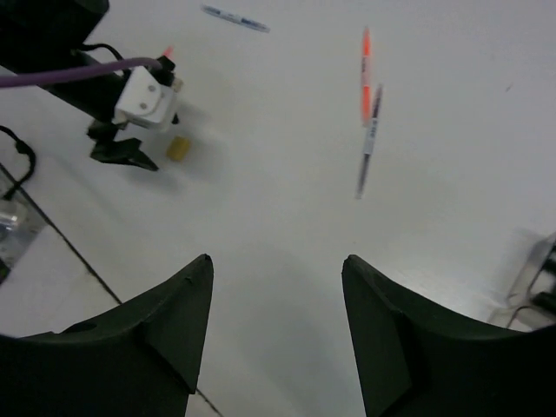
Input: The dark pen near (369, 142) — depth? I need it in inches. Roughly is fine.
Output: 16
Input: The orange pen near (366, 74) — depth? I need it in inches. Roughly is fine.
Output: 17
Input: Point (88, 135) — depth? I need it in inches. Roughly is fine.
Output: 16
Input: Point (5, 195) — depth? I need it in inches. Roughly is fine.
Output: 22
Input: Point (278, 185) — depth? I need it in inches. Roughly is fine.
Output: 17
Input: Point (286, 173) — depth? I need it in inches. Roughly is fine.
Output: 17
